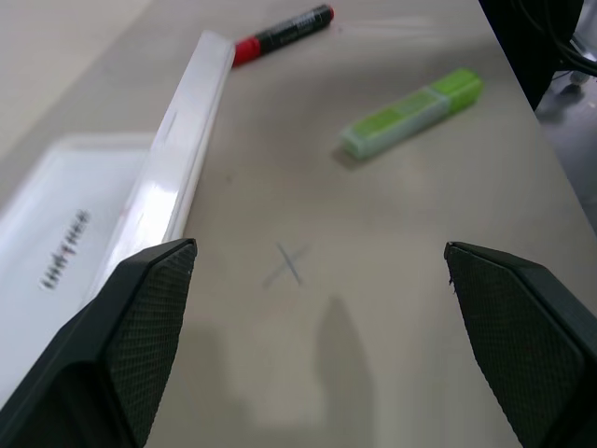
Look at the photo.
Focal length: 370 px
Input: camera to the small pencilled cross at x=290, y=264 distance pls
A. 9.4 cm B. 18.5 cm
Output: B. 18.5 cm
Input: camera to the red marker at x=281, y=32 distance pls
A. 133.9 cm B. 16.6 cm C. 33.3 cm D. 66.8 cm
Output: C. 33.3 cm
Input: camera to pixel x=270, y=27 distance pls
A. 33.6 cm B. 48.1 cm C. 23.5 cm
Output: A. 33.6 cm
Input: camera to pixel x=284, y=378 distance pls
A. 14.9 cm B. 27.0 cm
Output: A. 14.9 cm
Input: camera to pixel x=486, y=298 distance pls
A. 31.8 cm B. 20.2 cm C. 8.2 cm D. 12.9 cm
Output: C. 8.2 cm
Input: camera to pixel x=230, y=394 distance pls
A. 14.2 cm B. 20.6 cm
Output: A. 14.2 cm
